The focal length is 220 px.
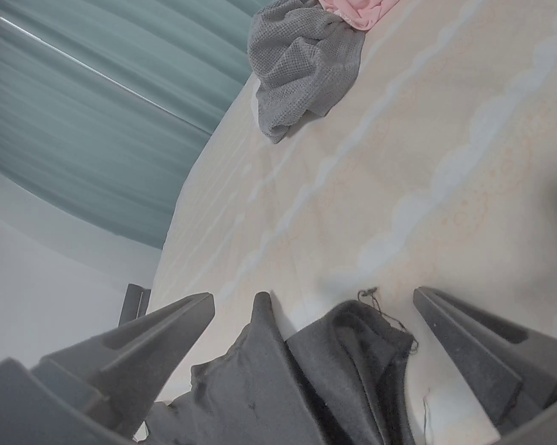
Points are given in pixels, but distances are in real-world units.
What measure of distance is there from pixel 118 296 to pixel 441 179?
2.63 metres

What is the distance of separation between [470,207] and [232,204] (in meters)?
0.30

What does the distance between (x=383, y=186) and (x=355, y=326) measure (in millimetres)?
73

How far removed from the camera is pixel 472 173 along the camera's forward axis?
70 millimetres

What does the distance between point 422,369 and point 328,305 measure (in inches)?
2.31

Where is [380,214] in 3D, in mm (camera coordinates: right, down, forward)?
(53, -3, 108)

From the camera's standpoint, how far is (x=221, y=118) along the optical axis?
1.42m

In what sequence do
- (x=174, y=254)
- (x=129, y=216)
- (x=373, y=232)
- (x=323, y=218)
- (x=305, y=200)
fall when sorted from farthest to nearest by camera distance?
(x=129, y=216), (x=174, y=254), (x=305, y=200), (x=323, y=218), (x=373, y=232)

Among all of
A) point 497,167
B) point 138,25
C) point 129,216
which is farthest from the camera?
point 129,216

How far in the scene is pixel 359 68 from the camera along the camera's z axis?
16.8 centimetres

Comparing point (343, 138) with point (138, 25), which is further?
point (138, 25)

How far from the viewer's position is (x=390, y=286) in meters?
0.09

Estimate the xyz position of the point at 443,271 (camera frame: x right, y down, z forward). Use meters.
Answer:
(0.064, 0.022, 0.073)

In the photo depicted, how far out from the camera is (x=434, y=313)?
0.06 metres

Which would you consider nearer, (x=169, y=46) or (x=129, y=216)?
(x=169, y=46)

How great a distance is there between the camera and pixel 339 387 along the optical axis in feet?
0.27

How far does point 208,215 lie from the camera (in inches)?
17.20

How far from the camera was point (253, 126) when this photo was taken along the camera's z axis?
15.94 inches

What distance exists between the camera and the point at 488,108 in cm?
6.5

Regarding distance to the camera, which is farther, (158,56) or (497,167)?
(158,56)

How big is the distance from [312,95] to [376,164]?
0.322ft

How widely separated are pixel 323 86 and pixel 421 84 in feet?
0.29

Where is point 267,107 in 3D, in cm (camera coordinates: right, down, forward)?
(-1.5, -13.5, 23.9)
